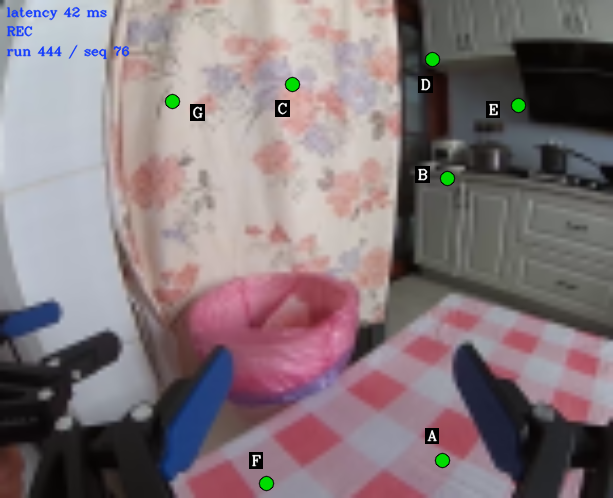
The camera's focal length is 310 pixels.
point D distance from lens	71.4in
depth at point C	22.2in
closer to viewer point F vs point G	point F
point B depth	70.2in
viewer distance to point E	64.2in
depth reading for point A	8.8in
